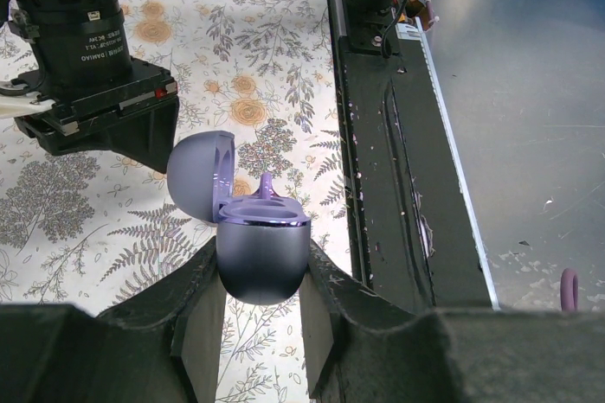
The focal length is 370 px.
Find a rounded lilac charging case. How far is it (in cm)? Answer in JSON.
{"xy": [262, 220], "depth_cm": 9.7}
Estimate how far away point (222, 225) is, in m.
0.101
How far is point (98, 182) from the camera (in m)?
0.367
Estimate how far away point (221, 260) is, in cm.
10.4
